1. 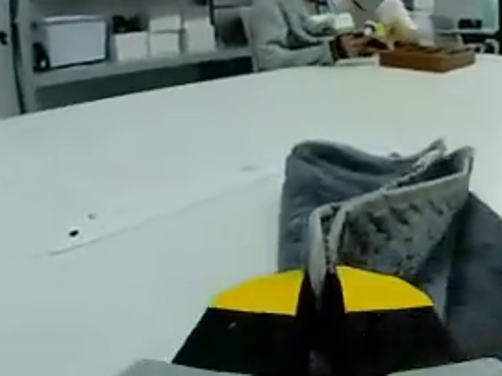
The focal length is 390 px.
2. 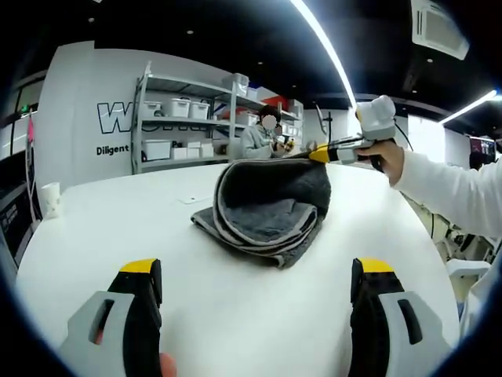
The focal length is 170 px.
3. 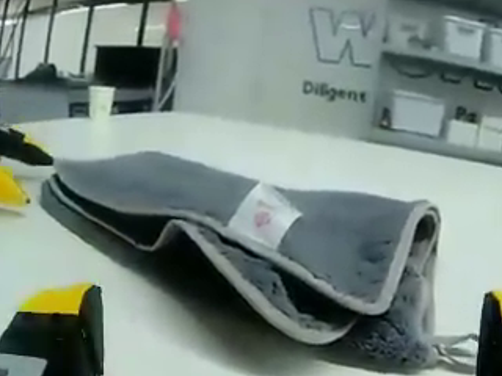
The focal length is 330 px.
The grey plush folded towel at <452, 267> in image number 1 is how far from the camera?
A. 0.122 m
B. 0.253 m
B.
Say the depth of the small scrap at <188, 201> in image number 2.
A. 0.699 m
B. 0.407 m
B.
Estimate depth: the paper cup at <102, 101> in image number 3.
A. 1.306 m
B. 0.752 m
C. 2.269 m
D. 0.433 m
B.
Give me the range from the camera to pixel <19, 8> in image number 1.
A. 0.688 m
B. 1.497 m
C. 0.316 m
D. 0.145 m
B.
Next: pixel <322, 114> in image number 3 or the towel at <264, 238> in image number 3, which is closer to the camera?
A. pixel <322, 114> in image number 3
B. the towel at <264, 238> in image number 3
B.
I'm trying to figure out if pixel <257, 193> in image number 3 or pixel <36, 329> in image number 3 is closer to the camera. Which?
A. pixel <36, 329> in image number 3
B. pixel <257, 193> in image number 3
A.
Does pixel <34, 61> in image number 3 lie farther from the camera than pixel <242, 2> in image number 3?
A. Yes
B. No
A.
